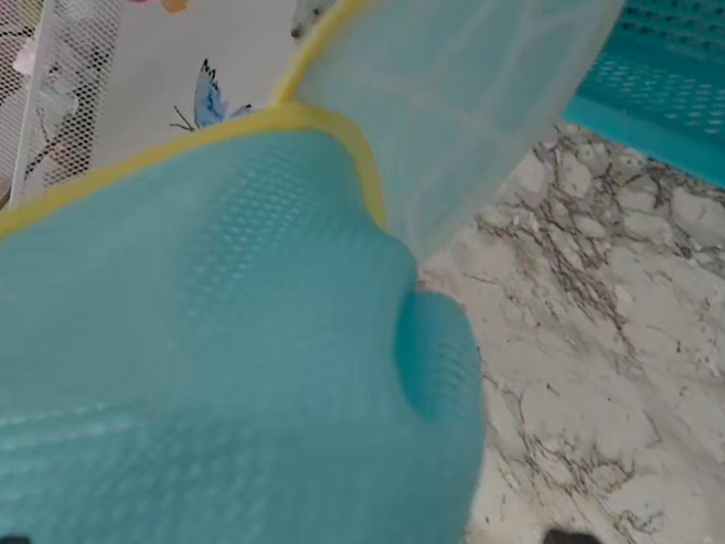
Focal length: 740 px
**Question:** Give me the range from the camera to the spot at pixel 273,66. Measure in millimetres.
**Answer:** 759

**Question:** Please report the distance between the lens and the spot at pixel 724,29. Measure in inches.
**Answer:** 16.4

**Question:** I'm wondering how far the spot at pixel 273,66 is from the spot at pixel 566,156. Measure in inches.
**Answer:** 14.2

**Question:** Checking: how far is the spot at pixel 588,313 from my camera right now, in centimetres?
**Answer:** 49.5

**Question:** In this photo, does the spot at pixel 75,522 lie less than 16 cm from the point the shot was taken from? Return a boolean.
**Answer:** true

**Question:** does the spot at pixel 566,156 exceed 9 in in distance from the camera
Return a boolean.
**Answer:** true

